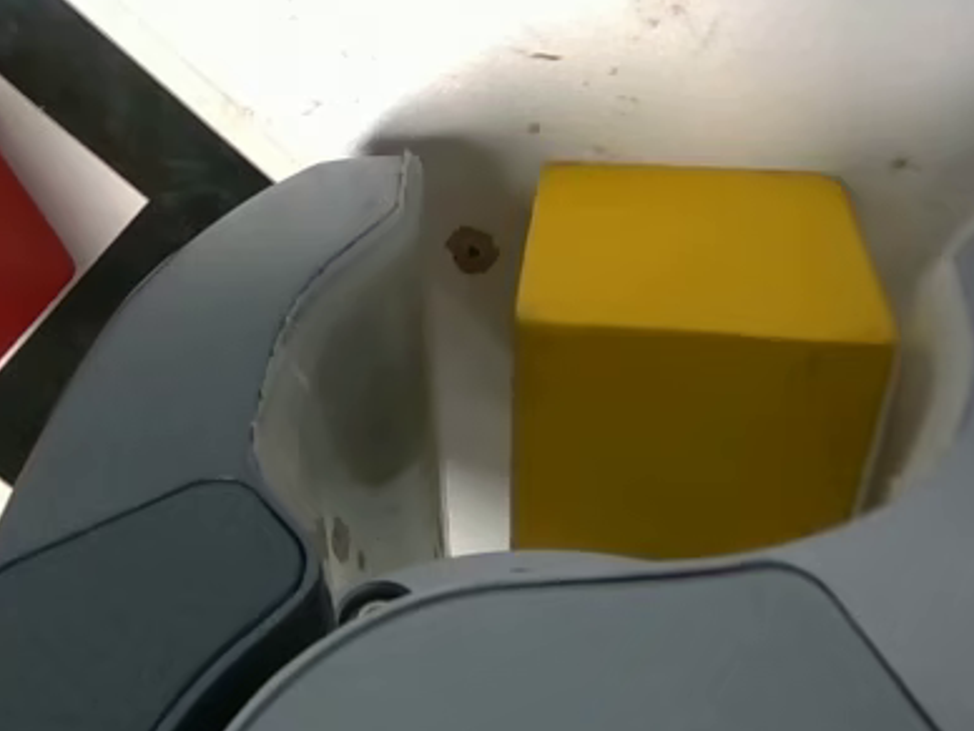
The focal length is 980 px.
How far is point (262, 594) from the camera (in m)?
0.067
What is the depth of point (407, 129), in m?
0.141
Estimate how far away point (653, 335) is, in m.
0.105
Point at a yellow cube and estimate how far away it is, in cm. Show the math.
Location: (696, 370)
Edges: (512, 356), (891, 370)
Size in the image = √((891 − 512)² + (370 − 356)²) = 379 px
Real size ≈ 3.9 cm
Distance = focal length × real size / size in the image = 980 × 3.9 / 379 = 10.1 cm
